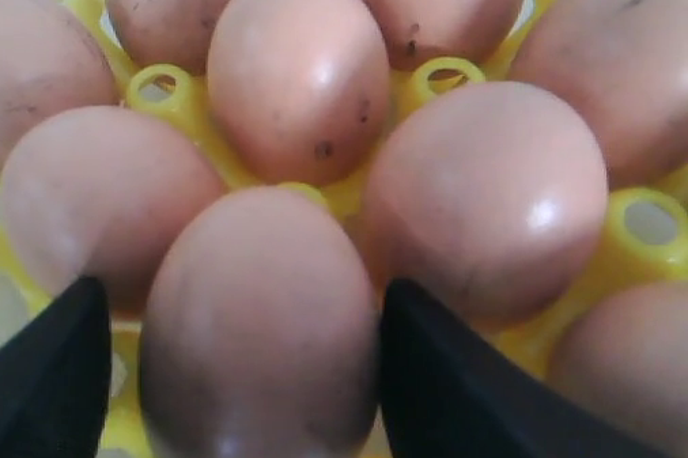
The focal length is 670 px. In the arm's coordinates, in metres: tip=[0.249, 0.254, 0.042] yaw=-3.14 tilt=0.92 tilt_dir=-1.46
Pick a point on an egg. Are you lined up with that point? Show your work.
Egg: pixel (261, 377)
Where the gripper would land if it went straight down: (247, 328)
Offset right in the picture: about 0.005 m
Offset up in the picture: about -0.013 m
Picture right, in the arm's axes = (cos(yaw), sin(yaw)) = (cos(-3.14), sin(-3.14)) = (-1.000, -0.002)
Picture up, in the arm's axes = (-sin(yaw), cos(yaw)) = (0.002, -1.000)
Move = offset right * picture right + offset up * picture up = 0.005 * (-1.000, -0.002) + (-0.013) * (0.002, -1.000) = (-0.005, 0.013) m
Goal = tip + move = (0.249, 0.254) + (-0.005, 0.013) = (0.244, 0.267) m
Length of the move = sqrt((-0.005)^2 + 0.013^2) = 0.014 m
Lined up (within 0.02 m)? 0.014 < 0.02, so yes
